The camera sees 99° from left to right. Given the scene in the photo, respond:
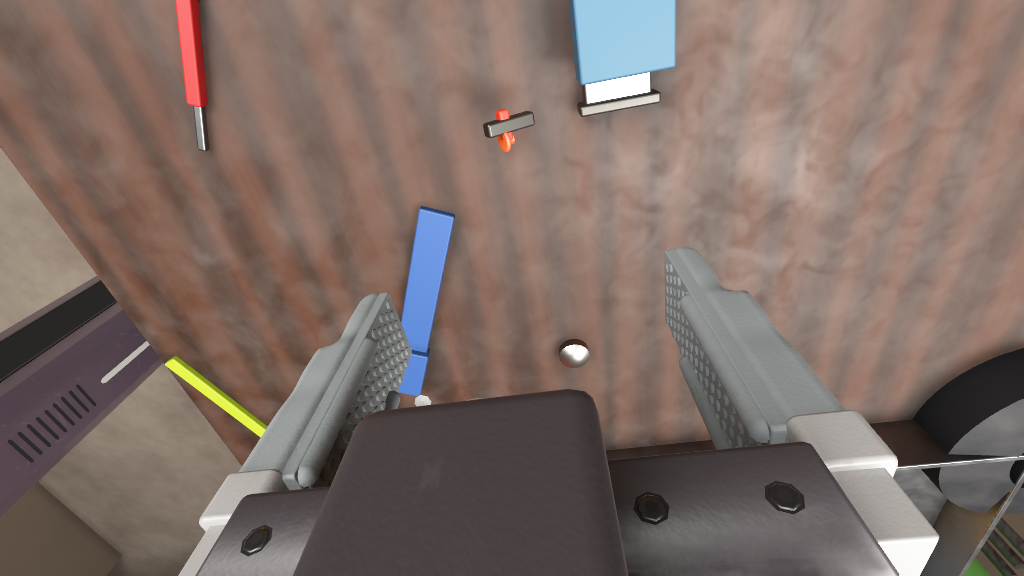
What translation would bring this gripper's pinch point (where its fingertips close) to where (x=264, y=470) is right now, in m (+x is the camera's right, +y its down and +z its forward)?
(-0.058, 0.032, -0.065)

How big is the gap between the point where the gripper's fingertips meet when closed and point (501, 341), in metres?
0.321

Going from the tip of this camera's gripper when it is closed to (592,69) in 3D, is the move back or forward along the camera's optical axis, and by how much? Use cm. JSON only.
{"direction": "forward", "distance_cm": 13.0}

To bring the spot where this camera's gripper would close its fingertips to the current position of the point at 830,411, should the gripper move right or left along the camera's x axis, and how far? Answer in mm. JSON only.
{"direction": "right", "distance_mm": 53}

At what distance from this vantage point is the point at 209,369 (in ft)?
1.655

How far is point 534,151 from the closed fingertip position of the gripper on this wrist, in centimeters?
24.5

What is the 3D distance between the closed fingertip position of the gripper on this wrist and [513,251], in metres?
0.264

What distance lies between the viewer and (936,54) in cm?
32.8

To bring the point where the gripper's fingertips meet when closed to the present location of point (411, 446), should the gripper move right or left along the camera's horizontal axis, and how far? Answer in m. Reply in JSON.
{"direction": "left", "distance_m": 0.018}

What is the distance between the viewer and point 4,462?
488 mm

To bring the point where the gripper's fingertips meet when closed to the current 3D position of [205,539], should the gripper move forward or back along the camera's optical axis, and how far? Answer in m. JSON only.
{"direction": "back", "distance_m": 0.075}

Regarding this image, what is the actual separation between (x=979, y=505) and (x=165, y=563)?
2.970 meters

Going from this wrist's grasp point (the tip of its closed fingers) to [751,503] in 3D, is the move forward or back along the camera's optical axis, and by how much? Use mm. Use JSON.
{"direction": "back", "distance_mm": 98}

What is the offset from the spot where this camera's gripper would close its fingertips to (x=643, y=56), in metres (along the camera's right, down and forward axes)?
(0.079, -0.154, 0.125)

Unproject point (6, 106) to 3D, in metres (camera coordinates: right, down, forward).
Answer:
(-0.413, -0.148, 0.361)

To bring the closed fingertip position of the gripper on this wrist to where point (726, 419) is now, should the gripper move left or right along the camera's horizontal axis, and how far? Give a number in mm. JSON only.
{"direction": "right", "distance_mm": 46}

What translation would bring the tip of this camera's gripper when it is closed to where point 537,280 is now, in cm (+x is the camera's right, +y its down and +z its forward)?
(1.9, -1.3, 27.7)

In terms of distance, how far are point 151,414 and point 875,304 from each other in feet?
6.875

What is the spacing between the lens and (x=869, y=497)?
0.223ft

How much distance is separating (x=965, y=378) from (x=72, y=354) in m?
1.077
